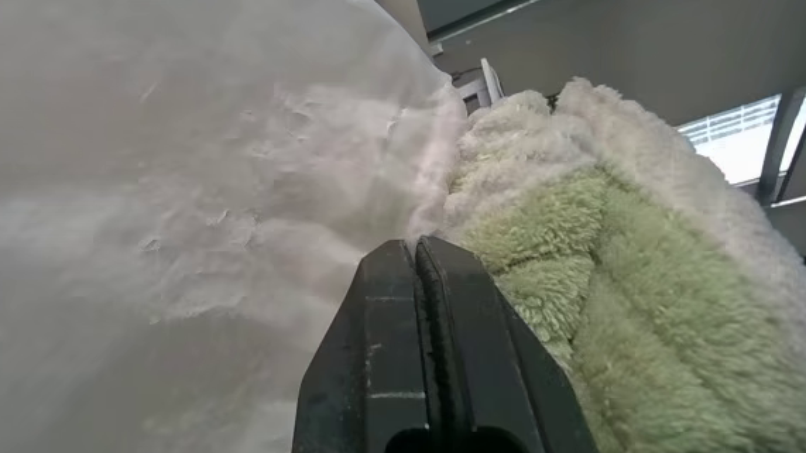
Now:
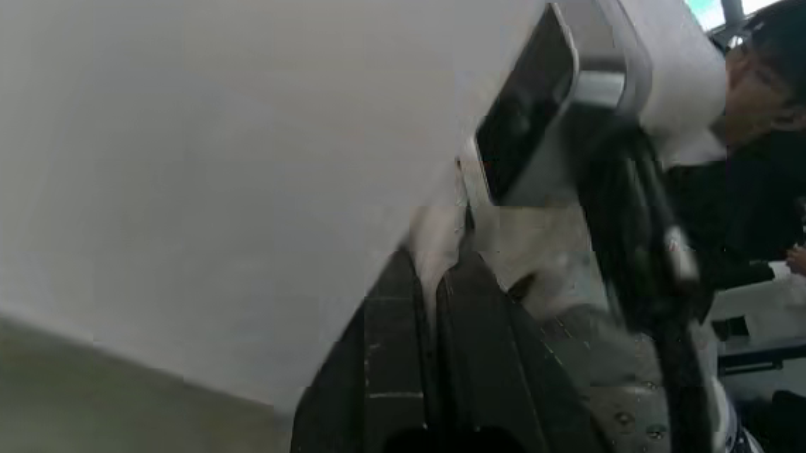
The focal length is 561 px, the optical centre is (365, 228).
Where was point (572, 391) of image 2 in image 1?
on the gripper
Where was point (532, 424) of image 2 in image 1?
on the gripper
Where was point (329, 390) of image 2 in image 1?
on the gripper
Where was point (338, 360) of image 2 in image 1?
on the gripper
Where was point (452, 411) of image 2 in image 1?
on the gripper
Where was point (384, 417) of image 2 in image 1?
on the gripper
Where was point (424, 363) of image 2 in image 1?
on the gripper
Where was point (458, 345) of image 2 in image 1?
on the gripper
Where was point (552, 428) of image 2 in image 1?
on the gripper
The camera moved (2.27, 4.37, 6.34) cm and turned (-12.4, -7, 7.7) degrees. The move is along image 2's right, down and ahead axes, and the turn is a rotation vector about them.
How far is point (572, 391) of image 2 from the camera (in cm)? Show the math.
Match in image 1: it moves with the camera, so can't triangulate
Depth ≈ 6.6 cm
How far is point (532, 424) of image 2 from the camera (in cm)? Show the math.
Match in image 1: it moves with the camera, so can't triangulate
Depth ≈ 6.0 cm
